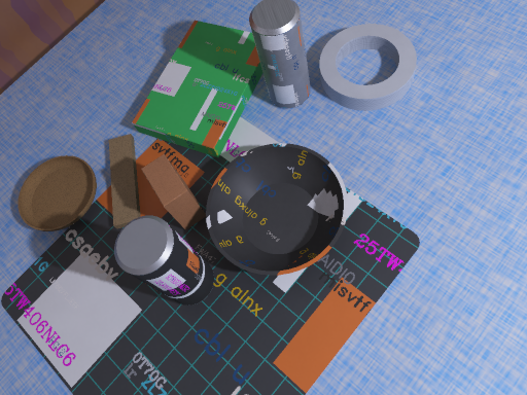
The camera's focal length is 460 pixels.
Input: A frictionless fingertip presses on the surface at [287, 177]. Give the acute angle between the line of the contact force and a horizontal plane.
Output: 44°
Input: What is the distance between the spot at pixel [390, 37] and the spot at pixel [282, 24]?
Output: 7 inches
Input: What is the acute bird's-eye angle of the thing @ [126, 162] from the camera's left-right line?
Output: 79°
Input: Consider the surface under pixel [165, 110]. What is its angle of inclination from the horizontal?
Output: 0°
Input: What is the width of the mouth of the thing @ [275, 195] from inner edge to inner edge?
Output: 6 inches
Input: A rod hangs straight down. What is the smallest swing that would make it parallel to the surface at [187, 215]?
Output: 0°
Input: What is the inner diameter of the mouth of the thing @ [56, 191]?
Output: 4 inches
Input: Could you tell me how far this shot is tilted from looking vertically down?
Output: 26°
